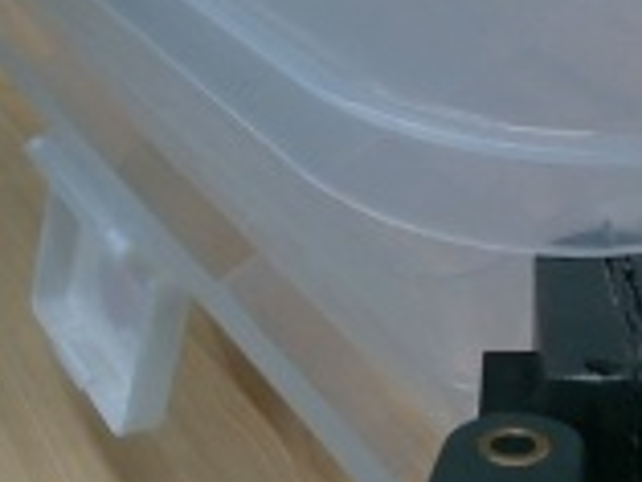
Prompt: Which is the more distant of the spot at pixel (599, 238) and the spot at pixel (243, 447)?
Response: The spot at pixel (243, 447).

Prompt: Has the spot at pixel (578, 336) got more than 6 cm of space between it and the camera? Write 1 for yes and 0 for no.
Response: 1

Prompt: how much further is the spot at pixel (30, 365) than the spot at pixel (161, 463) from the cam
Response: ~4.9 cm.

